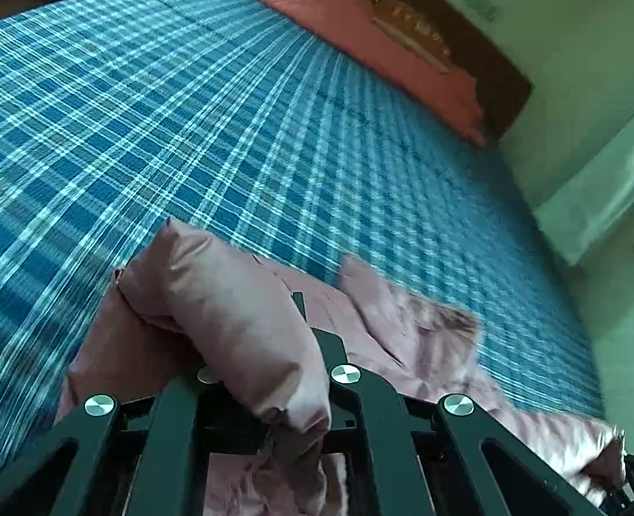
Is point (x=268, y=246) out past 90 centimeters from the camera?
A. Yes B. No
=> B. No
Is point (x=530, y=96) out past 100 centimeters from the camera?
A. Yes B. No
=> A. Yes
Is point (x=277, y=407) out past 3 centimeters from the camera?
A. No B. Yes
=> B. Yes
